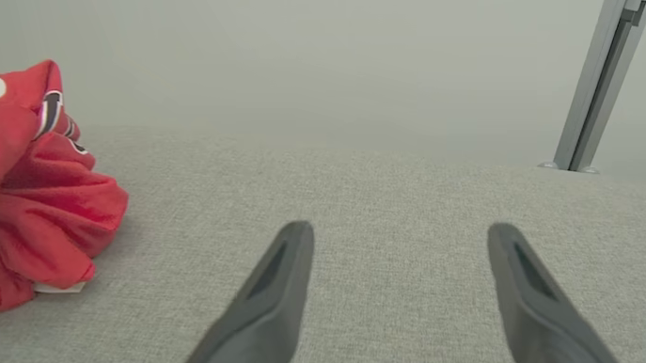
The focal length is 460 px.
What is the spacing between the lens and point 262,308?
8.1 centimetres

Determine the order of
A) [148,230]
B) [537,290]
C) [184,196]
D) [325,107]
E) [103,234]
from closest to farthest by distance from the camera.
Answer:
[537,290]
[103,234]
[148,230]
[184,196]
[325,107]

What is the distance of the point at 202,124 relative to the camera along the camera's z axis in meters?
0.815

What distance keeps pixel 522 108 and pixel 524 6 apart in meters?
0.151

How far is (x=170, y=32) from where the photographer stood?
756mm

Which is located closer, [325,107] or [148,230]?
[148,230]

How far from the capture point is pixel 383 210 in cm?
33.8

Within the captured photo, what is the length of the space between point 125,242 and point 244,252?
7.5 centimetres

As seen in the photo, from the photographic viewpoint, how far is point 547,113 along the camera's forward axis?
2.196 ft

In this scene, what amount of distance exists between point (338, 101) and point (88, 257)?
511 millimetres

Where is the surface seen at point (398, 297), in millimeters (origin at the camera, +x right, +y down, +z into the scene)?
(42, 67, 256)

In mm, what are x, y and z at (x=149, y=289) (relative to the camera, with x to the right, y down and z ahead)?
(-94, 60, 271)

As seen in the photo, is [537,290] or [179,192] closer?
[537,290]

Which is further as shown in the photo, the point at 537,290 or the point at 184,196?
the point at 184,196

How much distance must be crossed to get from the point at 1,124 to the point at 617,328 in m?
0.332

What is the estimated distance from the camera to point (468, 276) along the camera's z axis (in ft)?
0.885

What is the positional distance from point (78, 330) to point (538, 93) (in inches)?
25.28

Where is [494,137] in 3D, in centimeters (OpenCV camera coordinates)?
(27.3, -7.1, 70.9)

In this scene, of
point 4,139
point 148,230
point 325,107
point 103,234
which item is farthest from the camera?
point 325,107

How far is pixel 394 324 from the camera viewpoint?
23.9 cm

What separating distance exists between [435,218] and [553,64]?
0.447 m

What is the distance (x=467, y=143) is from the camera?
72.3 centimetres

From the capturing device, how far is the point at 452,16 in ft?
2.103
